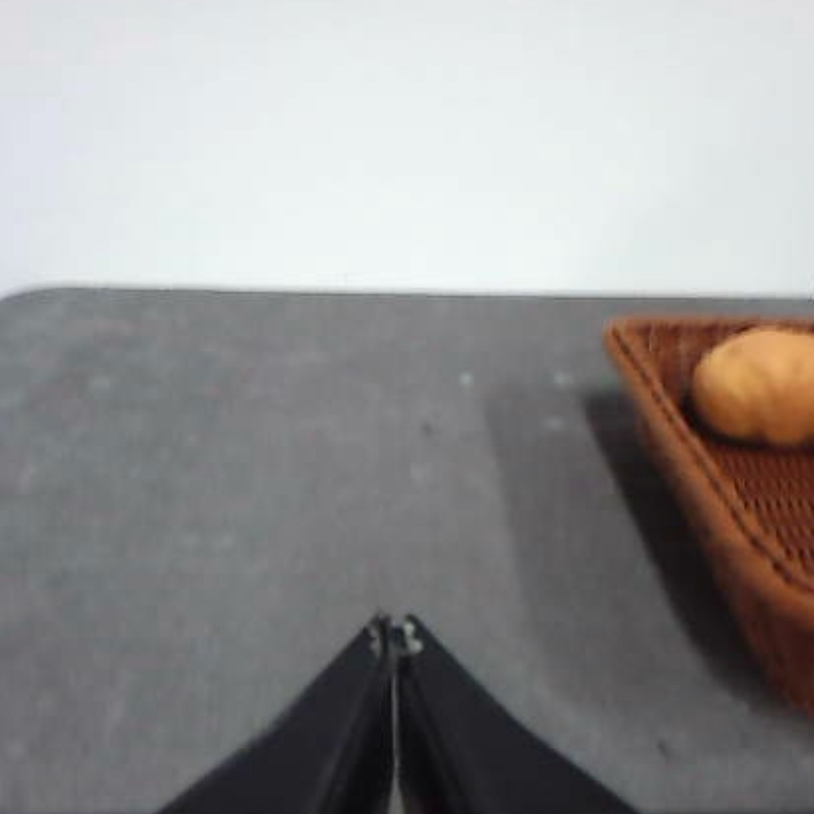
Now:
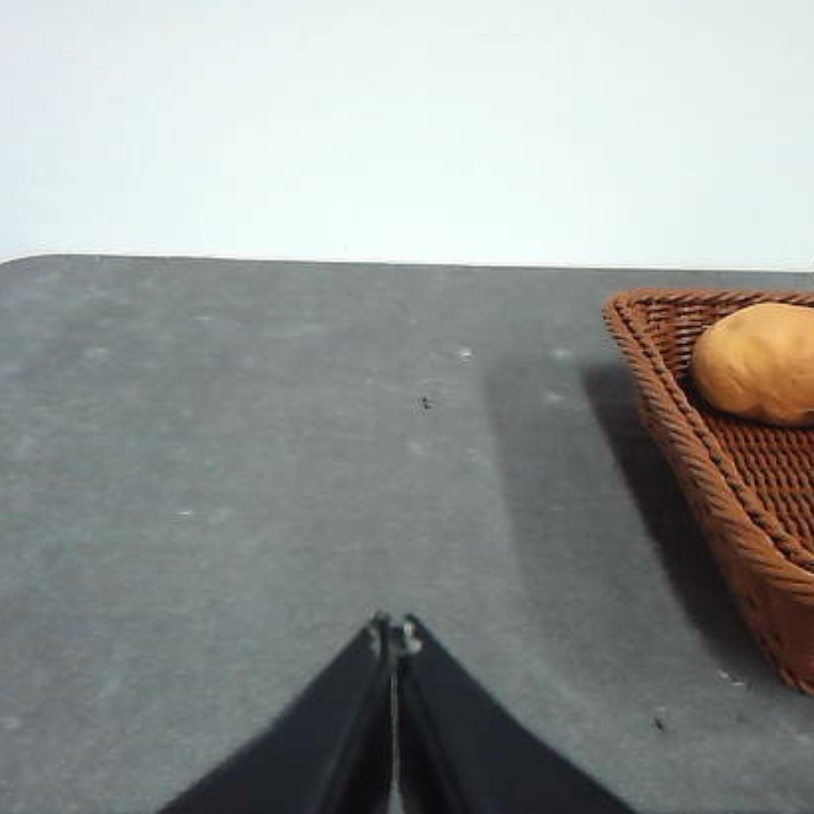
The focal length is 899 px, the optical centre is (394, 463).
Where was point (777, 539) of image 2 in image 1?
[777, 562]
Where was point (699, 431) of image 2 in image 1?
[699, 456]
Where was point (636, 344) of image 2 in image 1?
[635, 371]
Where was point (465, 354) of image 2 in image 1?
[466, 381]
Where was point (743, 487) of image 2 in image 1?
[743, 511]
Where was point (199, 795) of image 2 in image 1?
on the gripper
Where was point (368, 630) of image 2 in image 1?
on the gripper
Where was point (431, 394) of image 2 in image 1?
[433, 420]
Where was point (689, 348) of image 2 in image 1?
[688, 374]
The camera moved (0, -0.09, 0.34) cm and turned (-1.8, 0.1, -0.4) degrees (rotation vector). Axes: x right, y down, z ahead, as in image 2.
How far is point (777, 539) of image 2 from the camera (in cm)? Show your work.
In image 1: (777, 562)
Lens distortion: small
Corrected for the turn = (777, 562) rotated by (1.8, -0.1, 0.4) degrees = (773, 536)
Parallax in x = 773 − 777 = -4 px, too small to triangulate
Depth by eye ≈ 28.1 cm
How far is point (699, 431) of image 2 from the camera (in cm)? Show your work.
In image 1: (699, 456)
Lens distortion: small
Corrected for the turn = (699, 456) rotated by (1.8, -0.1, 0.4) degrees = (698, 430)
Parallax in x = 698 − 699 = -1 px, too small to triangulate
Depth by eye ≈ 34.7 cm
